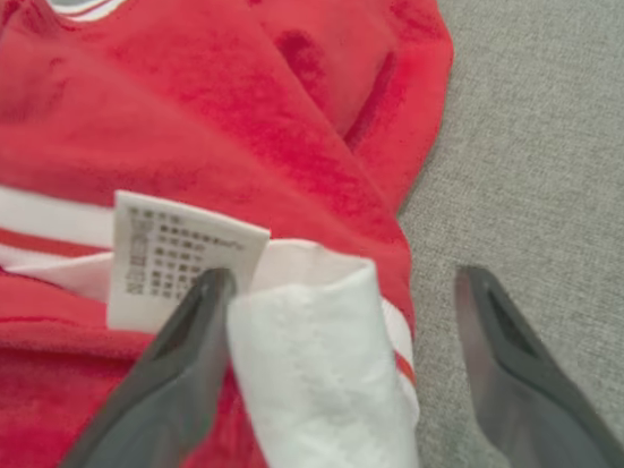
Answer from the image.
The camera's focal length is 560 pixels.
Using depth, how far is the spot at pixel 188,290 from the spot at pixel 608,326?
The segment joining the spot at pixel 188,290 and the spot at pixel 608,326 has a length of 4.3 inches.

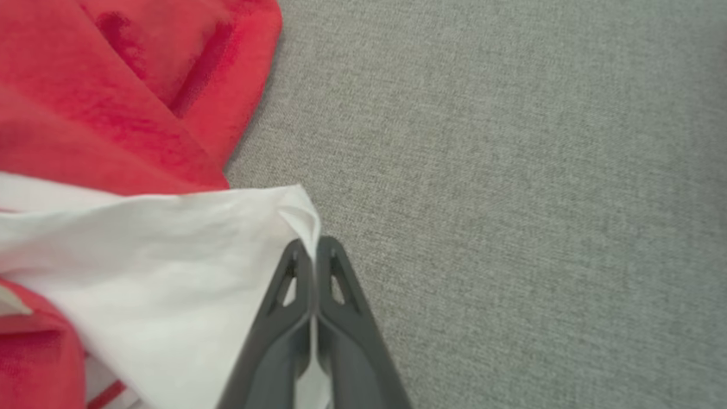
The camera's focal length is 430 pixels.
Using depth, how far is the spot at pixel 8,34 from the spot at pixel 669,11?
The segment joining the spot at pixel 8,34 and the spot at pixel 669,11 has a length of 10.7 inches.

